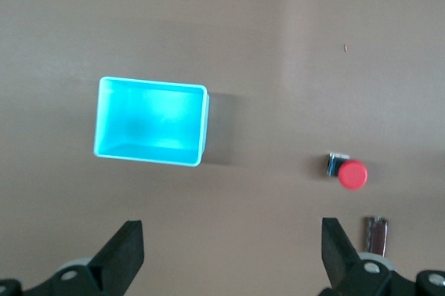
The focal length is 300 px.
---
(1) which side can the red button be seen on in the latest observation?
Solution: right
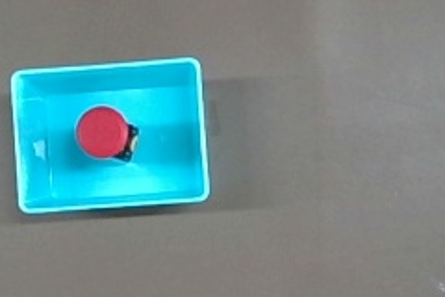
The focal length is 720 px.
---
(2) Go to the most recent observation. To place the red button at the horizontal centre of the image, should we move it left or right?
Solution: right
